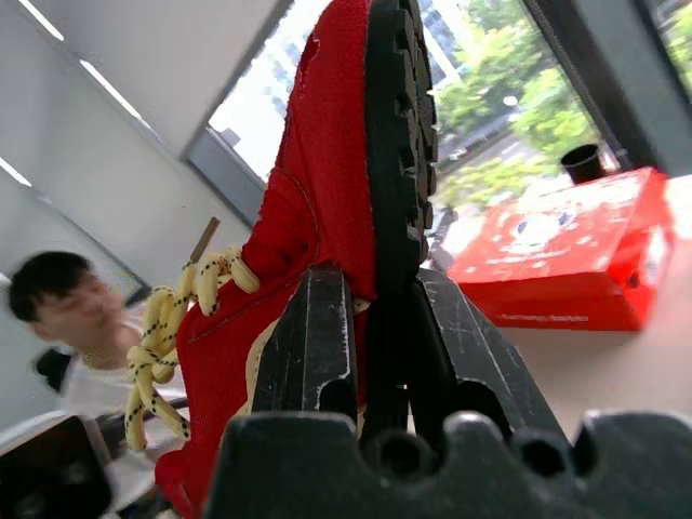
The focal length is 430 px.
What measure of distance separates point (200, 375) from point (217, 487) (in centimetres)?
8.6

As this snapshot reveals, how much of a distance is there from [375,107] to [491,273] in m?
0.48

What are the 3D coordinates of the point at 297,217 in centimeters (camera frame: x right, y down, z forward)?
(-1.2, -1.1, 11.6)

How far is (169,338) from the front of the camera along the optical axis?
0.430 feet

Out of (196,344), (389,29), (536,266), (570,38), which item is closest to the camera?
(389,29)

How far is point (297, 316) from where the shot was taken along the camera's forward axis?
7.3 centimetres

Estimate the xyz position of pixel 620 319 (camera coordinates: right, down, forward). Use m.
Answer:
(0.282, 0.062, 0.425)

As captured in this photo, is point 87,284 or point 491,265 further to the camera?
point 87,284

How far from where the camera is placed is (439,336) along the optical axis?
0.07 meters

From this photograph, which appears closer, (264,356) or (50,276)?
(264,356)

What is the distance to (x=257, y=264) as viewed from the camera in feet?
0.42

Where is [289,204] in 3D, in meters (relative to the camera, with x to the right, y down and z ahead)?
(-0.014, -0.015, 0.117)

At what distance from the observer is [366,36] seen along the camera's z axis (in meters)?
0.09

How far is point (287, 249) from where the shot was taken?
123 millimetres

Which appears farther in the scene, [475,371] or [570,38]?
[570,38]

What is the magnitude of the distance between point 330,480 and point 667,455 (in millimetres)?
41

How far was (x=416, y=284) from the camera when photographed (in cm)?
8.3

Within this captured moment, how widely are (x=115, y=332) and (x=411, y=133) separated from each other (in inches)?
40.67

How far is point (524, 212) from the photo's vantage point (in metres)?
0.56

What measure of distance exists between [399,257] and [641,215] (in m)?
0.46

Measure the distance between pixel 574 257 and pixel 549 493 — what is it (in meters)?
0.44

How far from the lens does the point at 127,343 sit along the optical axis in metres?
0.96

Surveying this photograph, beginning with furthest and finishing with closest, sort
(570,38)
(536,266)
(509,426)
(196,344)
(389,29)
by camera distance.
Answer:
(570,38), (536,266), (196,344), (389,29), (509,426)
